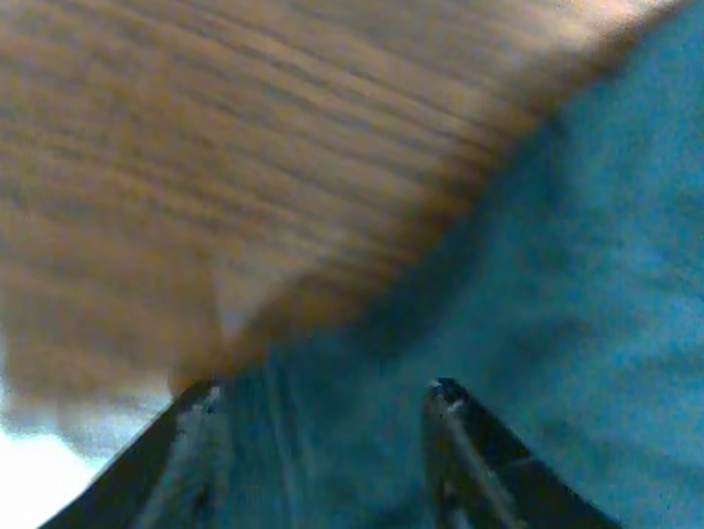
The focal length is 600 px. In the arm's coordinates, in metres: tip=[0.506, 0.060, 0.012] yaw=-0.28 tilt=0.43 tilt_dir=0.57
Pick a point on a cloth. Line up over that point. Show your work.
Cloth: at (658, 301)
Where the gripper would land: (295, 369)
Gap right in the image ≈ 0.081 m
Gap up in the image ≈ 0.007 m
Image right, in the arm's axes = (cos(yaw), sin(yaw)) = (cos(-0.28), sin(-0.28)) = (0.961, -0.276)
Image up, in the arm's axes = (-sin(yaw), cos(yaw)) = (0.276, 0.961)
Move = gap right · image right + gap up · image up = 0.081 · (0.961, -0.276) + 0.007 · (0.276, 0.961) = (0.080, -0.016) m
Goal = tip + move = (0.506, 0.060) + (0.080, -0.016) = (0.586, 0.044) m
Length of the move = √(0.080² + (-0.016)²) = 0.082 m
Already lined up (within 0.02 m)? 0.082 ≥ 0.02, so no
